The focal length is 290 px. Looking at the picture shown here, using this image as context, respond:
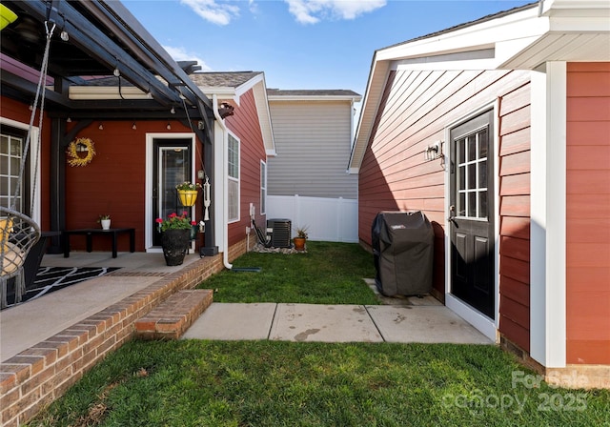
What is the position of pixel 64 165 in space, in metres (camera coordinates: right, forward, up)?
(-4.21, 5.15, 0.84)

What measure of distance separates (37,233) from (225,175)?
135 inches

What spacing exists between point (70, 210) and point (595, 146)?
7142 mm

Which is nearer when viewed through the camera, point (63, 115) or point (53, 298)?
point (53, 298)

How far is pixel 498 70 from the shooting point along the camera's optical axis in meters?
2.49

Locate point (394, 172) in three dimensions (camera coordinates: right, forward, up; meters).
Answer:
(1.77, 5.85, 0.81)

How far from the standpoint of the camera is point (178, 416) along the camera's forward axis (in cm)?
170

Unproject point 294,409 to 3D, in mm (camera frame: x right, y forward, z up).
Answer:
(-66, 1782, -1186)

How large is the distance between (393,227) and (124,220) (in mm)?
4681

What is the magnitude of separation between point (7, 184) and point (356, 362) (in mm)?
5311

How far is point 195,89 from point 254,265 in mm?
3336

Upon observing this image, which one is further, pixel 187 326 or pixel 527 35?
pixel 187 326

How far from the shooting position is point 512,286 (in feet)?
7.98

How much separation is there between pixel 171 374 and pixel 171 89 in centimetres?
390

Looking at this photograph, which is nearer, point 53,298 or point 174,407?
point 174,407

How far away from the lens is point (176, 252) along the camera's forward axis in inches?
166

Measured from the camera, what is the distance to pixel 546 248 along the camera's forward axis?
2.10 metres

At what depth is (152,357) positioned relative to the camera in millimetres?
2309

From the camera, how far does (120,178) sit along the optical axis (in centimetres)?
534

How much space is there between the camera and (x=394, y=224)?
3.87m

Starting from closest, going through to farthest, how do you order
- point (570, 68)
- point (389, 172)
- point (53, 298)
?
1. point (570, 68)
2. point (53, 298)
3. point (389, 172)

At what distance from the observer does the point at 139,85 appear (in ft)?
12.0

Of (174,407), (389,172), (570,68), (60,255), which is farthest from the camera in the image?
(389,172)
